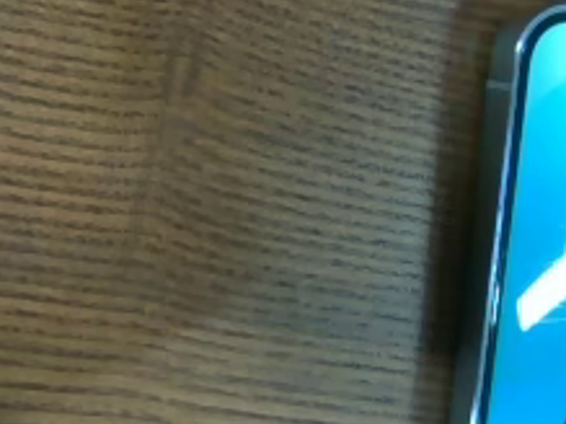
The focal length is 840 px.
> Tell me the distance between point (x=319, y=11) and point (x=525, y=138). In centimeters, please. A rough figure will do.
Somewhere around 4 centimeters.
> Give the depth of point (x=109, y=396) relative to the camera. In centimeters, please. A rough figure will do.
I'd say 12 centimeters.
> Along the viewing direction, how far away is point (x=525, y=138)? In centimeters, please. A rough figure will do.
Point (x=525, y=138) sits about 13 centimeters away.
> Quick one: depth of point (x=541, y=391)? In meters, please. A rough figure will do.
I'd say 0.14 meters.
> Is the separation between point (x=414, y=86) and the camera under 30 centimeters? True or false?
true
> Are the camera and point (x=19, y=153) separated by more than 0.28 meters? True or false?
false
